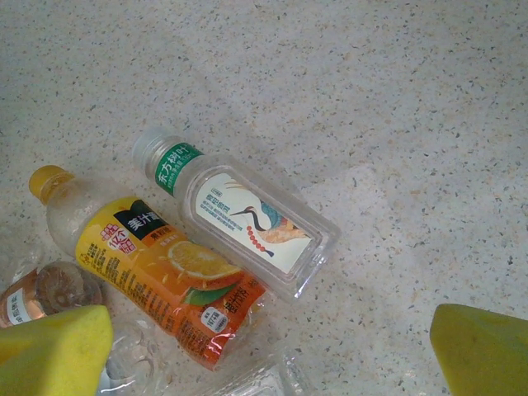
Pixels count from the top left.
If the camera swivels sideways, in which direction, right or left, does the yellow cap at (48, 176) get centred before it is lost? left
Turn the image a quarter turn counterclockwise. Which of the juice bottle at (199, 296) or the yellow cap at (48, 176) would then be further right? the juice bottle
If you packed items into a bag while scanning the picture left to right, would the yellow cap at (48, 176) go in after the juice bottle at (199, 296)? no
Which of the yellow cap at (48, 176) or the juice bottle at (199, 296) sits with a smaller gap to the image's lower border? the juice bottle
